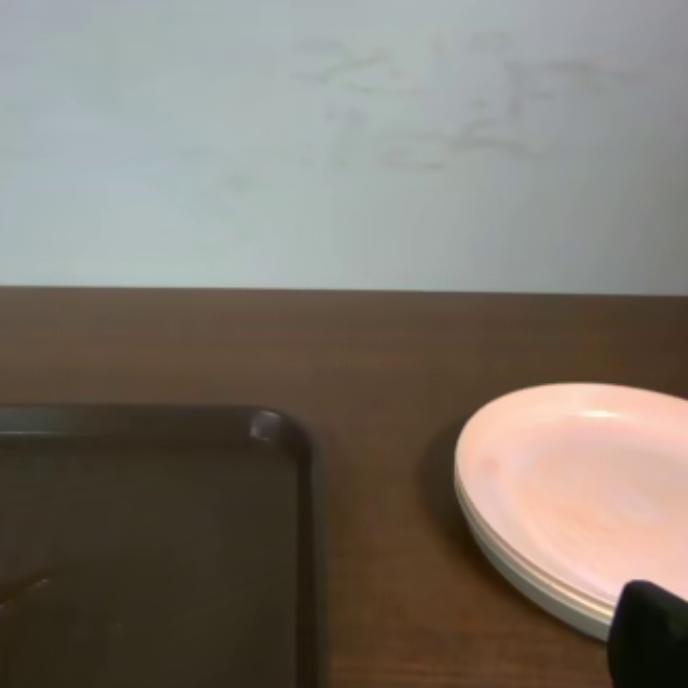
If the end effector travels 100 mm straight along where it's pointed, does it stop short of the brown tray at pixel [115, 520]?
yes

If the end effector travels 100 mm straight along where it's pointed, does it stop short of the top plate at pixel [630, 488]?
yes

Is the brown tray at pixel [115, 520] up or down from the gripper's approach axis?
To aim directly at the brown tray at pixel [115, 520], the end effector must shift, in its own frame, down.

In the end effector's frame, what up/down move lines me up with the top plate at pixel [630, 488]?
The TCP, moving up or down in the gripper frame to center on the top plate at pixel [630, 488], needs to go 141 mm down.

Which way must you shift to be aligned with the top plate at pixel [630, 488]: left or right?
Measured against the claw, the top plate at pixel [630, 488] lies right.

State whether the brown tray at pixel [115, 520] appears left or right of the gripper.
With the gripper as reference, the brown tray at pixel [115, 520] sits to the left.

